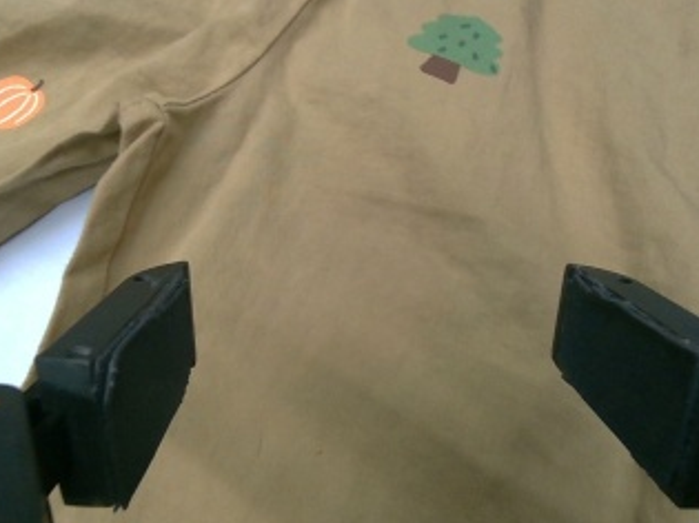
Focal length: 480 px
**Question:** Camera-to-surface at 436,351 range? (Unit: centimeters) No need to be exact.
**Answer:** about 13 centimetres

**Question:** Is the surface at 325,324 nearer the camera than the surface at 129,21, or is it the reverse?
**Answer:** the surface at 325,324

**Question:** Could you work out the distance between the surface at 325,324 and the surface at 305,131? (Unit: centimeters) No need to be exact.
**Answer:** about 7 centimetres

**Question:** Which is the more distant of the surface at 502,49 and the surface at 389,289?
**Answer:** the surface at 502,49

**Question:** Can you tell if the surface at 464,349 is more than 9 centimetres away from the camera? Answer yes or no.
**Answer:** yes

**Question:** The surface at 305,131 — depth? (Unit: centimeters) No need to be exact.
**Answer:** about 17 centimetres

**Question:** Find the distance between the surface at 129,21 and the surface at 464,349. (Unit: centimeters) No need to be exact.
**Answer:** about 19 centimetres

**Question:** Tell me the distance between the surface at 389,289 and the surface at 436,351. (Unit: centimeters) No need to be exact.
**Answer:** about 2 centimetres

